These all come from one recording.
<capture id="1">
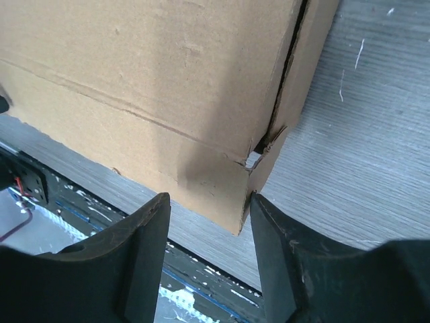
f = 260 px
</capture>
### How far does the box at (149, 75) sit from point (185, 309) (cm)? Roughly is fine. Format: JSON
{"estimate_cm": 39}

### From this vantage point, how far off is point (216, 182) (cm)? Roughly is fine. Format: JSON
{"estimate_cm": 14}

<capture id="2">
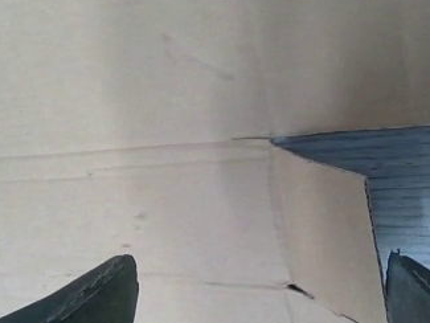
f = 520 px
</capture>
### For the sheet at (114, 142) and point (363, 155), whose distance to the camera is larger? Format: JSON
{"estimate": "sheet at (114, 142)"}

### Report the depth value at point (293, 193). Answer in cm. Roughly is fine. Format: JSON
{"estimate_cm": 18}

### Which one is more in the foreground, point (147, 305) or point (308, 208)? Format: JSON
{"estimate": "point (308, 208)"}

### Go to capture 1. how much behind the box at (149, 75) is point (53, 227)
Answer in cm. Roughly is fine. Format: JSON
{"estimate_cm": 39}

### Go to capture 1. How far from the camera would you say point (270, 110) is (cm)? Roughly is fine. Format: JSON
{"estimate_cm": 12}

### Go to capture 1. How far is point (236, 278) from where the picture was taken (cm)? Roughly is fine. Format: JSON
{"estimate_cm": 32}

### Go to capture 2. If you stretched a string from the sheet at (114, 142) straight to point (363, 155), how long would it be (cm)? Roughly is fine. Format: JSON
{"estimate_cm": 10}

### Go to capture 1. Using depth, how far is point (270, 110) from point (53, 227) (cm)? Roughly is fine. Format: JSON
{"estimate_cm": 55}

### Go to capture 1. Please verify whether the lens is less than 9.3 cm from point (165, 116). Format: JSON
{"estimate": false}

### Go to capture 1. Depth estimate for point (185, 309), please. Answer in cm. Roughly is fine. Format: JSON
{"estimate_cm": 41}

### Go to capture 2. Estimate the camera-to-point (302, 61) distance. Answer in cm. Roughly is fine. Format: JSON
{"estimate_cm": 17}

